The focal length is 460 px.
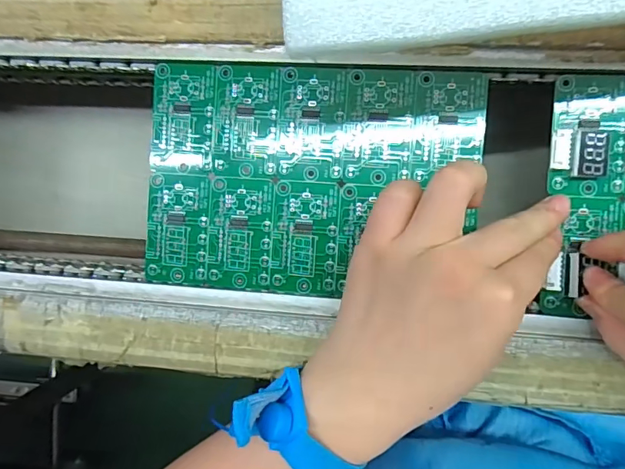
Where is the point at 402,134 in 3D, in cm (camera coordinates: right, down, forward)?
(4.9, -5.5, 25.0)

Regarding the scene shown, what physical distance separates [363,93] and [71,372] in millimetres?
722

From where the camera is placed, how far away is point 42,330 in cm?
26.3

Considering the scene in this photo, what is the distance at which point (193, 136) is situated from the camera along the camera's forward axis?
260mm

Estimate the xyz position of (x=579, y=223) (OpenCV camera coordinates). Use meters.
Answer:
(0.141, -0.006, 0.247)

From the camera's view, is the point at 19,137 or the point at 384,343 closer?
the point at 384,343

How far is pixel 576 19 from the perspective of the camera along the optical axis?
0.159 m

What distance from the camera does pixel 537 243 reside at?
0.735ft

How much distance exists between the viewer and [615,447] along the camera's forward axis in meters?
0.373

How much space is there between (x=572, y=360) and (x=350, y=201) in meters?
0.140

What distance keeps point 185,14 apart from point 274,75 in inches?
2.26

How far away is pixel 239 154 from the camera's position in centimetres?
25.8

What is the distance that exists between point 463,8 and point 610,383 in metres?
0.200

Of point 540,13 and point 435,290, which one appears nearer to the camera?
point 540,13

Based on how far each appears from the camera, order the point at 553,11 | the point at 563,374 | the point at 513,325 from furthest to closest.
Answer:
the point at 563,374
the point at 513,325
the point at 553,11

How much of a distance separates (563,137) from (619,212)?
0.050m

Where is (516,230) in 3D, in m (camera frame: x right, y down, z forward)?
(0.095, -0.002, 0.217)

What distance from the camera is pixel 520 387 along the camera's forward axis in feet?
0.793

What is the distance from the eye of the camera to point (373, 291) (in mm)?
213

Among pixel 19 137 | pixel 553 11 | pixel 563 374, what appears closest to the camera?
pixel 553 11

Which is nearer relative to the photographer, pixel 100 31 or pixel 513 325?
pixel 513 325

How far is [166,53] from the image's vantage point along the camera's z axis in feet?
0.839

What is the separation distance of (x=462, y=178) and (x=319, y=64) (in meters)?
0.108
